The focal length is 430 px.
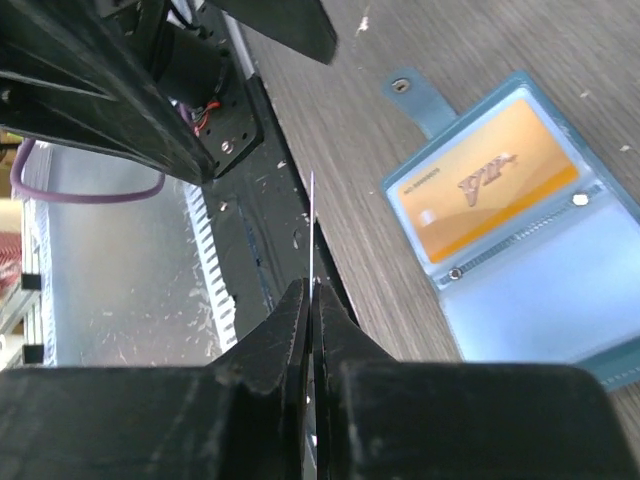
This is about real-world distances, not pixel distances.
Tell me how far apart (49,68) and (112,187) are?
44.9 cm

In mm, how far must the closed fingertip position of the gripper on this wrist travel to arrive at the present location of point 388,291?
131

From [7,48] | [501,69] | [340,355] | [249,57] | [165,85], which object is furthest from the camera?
[249,57]

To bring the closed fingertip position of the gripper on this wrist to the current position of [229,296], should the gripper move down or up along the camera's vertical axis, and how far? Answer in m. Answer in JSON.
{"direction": "down", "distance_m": 0.030}

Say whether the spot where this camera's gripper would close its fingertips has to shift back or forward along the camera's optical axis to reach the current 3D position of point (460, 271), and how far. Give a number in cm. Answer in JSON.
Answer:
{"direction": "forward", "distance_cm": 8.1}

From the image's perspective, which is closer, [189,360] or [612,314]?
[612,314]

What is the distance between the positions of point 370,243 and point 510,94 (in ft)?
0.390

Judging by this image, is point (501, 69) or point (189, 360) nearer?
point (501, 69)

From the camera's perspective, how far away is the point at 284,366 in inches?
3.00

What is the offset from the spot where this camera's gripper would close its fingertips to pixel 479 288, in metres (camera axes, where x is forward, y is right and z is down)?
(0.071, 0.085, 0.007)

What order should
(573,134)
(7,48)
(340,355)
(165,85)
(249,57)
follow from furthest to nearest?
(249,57) → (165,85) → (573,134) → (7,48) → (340,355)

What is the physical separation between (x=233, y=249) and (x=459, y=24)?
23.7 centimetres

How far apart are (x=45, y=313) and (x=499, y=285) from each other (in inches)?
25.94

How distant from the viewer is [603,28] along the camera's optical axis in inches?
8.42

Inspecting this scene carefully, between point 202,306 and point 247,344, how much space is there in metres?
0.313

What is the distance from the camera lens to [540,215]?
209mm

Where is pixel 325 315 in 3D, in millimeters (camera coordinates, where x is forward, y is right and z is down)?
(107, 1, 19)

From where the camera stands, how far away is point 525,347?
0.197 meters

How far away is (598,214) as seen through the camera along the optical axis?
0.631 feet

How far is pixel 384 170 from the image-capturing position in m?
0.287

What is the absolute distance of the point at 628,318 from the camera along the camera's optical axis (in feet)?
0.568

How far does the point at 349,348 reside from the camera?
3.42 inches

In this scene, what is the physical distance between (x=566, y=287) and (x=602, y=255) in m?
0.020

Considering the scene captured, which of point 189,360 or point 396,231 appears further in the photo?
point 189,360

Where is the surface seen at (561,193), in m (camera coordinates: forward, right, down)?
(0.205, 0.115, -0.022)

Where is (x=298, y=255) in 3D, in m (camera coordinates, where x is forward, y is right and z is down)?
(0.325, -0.016, 0.012)

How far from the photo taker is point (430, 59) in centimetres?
27.5
